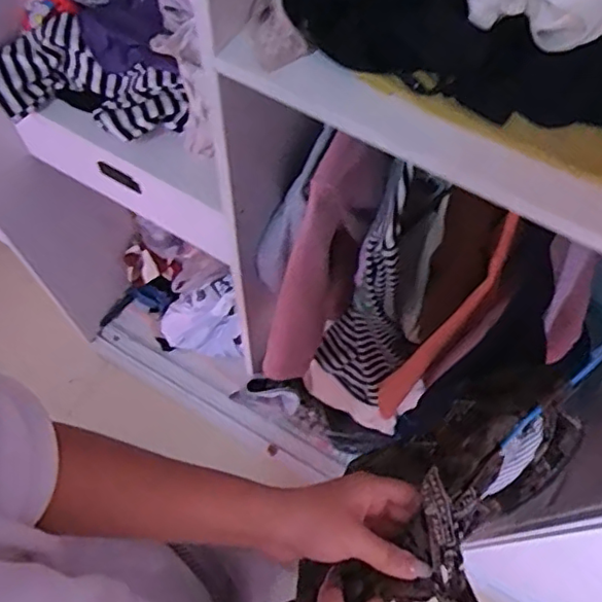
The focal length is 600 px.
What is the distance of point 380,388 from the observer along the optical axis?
1.079 metres

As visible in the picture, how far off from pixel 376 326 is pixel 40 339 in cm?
100.4

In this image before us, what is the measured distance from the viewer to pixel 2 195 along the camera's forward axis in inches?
57.58

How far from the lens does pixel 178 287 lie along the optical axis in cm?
135.6

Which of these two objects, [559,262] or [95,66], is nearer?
[95,66]

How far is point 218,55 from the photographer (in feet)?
1.643

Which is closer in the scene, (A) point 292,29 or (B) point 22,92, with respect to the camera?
(A) point 292,29

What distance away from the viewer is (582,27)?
0.410 m

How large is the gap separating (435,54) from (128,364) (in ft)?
4.142

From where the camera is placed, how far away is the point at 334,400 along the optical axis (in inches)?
52.32

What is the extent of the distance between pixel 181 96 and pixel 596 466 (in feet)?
3.194

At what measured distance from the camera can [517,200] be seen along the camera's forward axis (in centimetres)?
46.6

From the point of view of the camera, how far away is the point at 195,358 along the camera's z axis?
58.61 inches

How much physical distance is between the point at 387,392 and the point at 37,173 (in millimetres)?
976

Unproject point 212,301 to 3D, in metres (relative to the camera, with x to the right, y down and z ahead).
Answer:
(-0.199, -0.002, 1.362)

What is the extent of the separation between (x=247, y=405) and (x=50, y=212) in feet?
2.322

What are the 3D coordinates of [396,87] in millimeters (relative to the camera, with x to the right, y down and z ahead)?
(80, -178, 482)

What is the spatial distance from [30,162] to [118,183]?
63.9 centimetres

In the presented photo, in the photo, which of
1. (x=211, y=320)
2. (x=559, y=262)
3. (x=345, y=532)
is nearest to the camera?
(x=345, y=532)

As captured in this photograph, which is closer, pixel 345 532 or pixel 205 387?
pixel 345 532

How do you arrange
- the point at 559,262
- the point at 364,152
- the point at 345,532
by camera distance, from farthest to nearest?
1. the point at 559,262
2. the point at 364,152
3. the point at 345,532

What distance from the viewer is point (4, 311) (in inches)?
63.96

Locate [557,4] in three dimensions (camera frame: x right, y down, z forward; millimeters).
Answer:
(190, -220, 420)
